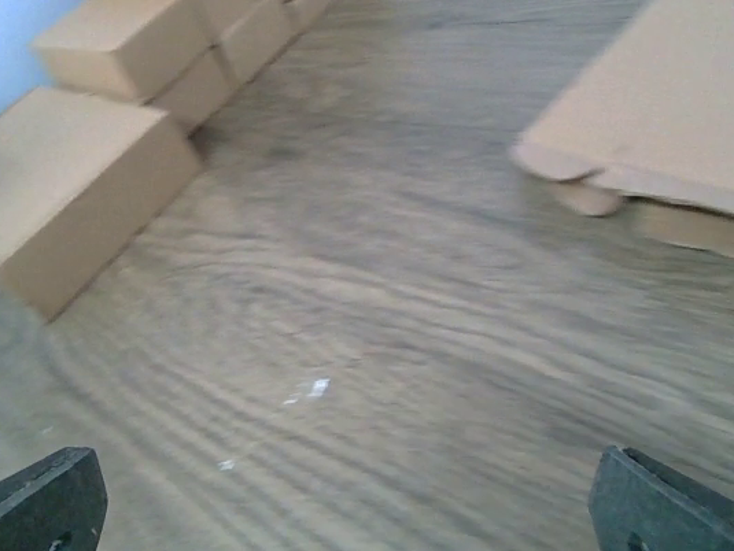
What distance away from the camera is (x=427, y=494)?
237 millimetres

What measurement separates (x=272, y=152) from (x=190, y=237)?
0.101m

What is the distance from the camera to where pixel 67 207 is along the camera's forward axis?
0.386 meters

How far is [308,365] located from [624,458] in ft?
0.747

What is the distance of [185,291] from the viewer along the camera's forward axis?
1.228 feet

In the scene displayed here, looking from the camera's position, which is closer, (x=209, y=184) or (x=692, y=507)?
(x=692, y=507)

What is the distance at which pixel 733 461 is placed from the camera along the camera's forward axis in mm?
210

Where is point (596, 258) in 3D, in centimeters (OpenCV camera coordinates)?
(12.0, -0.9, 28.7)

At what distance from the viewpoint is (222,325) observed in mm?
342

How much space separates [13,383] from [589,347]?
0.383 m

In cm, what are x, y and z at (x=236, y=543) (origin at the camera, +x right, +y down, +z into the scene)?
(-6.2, 12.8, 24.8)

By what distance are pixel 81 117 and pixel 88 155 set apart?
0.080 metres

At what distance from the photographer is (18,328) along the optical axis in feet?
1.348

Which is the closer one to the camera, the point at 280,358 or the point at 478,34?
the point at 280,358

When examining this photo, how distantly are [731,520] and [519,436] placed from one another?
0.586 ft

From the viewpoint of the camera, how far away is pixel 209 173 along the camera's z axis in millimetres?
462

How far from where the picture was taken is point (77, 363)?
0.362m

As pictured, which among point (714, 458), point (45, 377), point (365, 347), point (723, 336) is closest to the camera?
point (714, 458)

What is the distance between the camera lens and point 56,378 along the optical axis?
1.181ft

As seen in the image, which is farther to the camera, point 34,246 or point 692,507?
point 34,246

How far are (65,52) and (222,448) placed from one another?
41.8 cm

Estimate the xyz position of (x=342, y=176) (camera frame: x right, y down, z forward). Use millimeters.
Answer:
(-19, -74, 400)

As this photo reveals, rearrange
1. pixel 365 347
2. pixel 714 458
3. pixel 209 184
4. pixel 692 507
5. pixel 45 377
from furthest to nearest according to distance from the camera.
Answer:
pixel 209 184 → pixel 45 377 → pixel 365 347 → pixel 714 458 → pixel 692 507
